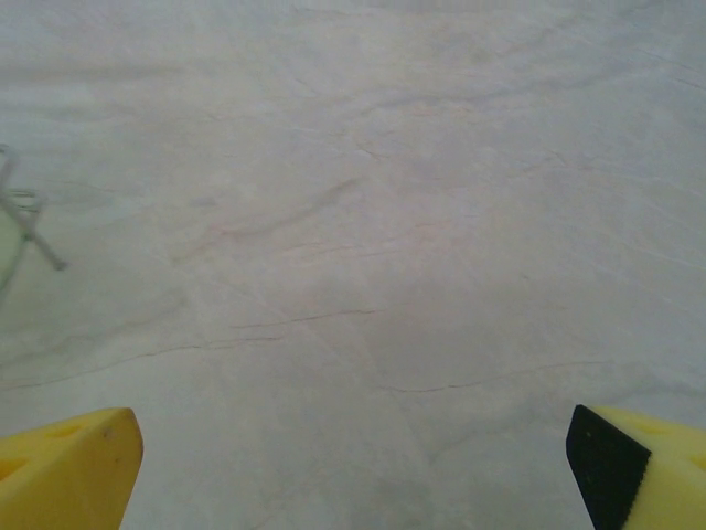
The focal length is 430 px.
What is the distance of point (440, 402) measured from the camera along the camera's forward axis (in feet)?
0.521

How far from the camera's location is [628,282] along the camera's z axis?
0.577ft

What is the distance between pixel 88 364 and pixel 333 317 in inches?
4.04

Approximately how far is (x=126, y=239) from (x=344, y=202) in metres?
0.106

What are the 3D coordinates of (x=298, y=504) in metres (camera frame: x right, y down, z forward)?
(-0.017, 0.081, 0.146)

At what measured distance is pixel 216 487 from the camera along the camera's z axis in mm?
151

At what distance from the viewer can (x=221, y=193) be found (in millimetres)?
216

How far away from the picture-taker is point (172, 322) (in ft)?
0.602

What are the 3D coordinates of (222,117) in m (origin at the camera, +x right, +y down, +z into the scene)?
(-0.071, -0.084, 0.243)

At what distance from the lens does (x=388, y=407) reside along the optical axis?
159 millimetres

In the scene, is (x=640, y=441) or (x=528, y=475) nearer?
(x=640, y=441)

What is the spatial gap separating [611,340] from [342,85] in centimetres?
18.8

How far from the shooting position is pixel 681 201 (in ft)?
0.632

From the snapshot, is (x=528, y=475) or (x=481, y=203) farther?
(x=481, y=203)

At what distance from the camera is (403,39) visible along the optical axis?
265 mm

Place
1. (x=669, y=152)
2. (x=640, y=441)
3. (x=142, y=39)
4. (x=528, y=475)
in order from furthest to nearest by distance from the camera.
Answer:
(x=142, y=39)
(x=669, y=152)
(x=528, y=475)
(x=640, y=441)

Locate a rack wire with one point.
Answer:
(28, 226)

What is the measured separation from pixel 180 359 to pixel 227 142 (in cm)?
11.9
